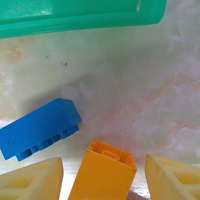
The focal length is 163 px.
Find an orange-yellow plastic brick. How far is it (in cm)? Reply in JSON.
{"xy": [101, 181], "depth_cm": 9.4}
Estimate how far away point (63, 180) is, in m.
0.128
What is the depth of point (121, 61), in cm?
12.7
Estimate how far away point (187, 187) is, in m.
0.058
